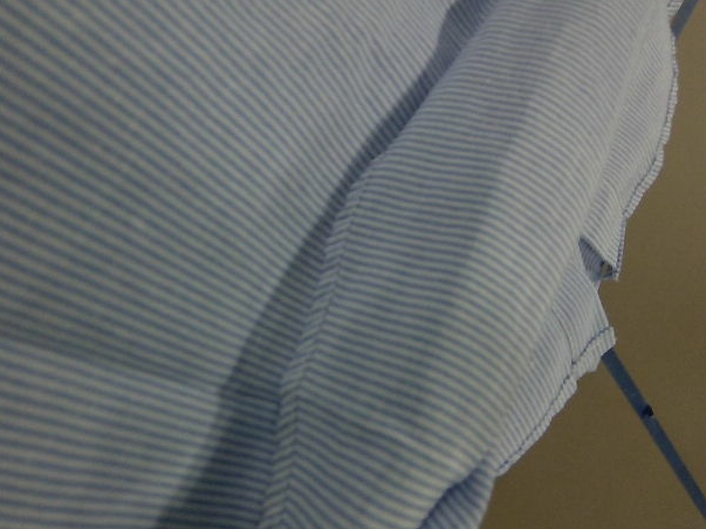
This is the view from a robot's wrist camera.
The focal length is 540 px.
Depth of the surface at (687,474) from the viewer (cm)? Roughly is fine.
33
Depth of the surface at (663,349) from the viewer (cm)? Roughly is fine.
30
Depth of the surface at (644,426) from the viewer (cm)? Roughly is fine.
29
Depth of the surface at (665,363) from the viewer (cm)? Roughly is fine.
30
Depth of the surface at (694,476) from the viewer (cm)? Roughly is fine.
34
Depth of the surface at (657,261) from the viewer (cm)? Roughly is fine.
29
